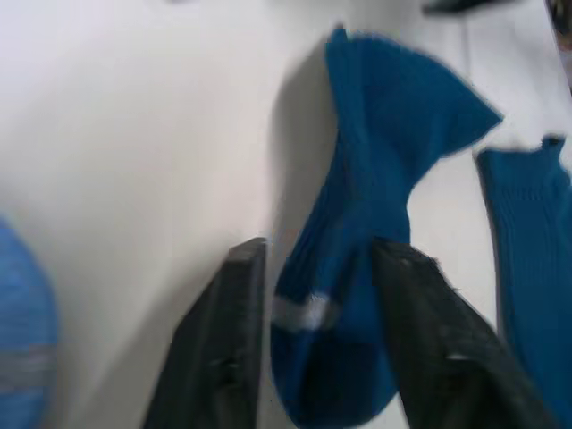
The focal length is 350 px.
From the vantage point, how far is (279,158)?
0.139 metres

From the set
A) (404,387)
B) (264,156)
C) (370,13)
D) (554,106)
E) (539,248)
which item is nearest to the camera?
(404,387)

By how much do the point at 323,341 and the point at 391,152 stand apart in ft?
0.283

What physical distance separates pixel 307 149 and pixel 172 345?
102mm

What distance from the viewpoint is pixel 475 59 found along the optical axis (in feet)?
0.837

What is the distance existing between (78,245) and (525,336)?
0.173 metres

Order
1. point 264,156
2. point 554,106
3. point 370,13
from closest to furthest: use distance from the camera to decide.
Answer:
point 264,156, point 370,13, point 554,106

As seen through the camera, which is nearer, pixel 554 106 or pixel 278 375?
pixel 278 375

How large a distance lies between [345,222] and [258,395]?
5.1 centimetres

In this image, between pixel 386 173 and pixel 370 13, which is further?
pixel 370 13

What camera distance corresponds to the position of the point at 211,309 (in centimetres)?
6.7

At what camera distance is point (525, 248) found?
174 mm

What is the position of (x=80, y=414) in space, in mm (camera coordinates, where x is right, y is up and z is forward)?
(-49, -48, 83)

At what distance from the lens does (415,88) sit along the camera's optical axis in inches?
5.51

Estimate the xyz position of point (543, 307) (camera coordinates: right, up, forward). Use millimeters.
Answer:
(118, -43, 159)

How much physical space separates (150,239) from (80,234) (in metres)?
0.019

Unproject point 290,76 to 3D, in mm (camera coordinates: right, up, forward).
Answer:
(2, 63, 163)

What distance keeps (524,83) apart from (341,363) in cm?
28.6

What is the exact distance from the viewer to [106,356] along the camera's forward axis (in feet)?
0.296

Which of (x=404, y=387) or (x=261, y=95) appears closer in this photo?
(x=404, y=387)

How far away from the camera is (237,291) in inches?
2.76

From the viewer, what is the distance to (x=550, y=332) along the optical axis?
153 millimetres

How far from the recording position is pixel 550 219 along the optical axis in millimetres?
188
